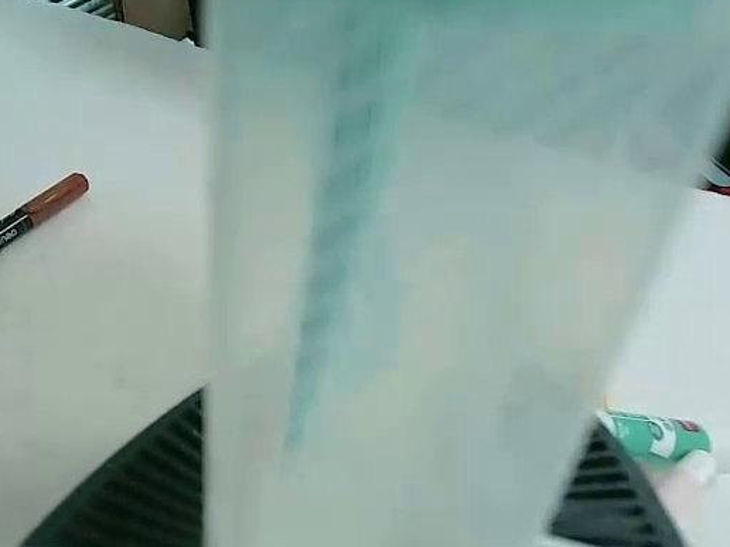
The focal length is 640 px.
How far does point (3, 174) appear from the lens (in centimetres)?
33.1

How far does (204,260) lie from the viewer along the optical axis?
1.019ft

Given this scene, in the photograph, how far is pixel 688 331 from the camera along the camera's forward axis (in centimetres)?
33.1

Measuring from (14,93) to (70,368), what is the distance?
21.5 centimetres

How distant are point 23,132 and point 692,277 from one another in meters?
0.385

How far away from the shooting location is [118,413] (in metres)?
0.246

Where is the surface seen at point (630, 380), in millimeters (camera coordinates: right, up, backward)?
(123, -50, -300)

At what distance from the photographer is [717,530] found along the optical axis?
25.5 cm

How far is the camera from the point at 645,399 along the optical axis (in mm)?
295

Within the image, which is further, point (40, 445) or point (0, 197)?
point (0, 197)

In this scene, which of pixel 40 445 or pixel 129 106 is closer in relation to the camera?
pixel 40 445

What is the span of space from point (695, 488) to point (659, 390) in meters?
0.061

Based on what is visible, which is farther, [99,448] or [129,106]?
[129,106]

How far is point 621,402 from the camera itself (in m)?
0.290

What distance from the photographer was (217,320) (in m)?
0.285

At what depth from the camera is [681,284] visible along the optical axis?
356 mm

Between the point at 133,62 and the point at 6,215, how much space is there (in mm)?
176

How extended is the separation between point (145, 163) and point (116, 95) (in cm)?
7.3

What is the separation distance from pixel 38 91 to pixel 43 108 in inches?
0.82

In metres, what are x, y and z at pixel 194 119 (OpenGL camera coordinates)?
(-0.106, 0.096, -0.395)

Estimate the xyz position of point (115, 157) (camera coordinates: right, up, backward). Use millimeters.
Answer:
(-140, 65, -356)
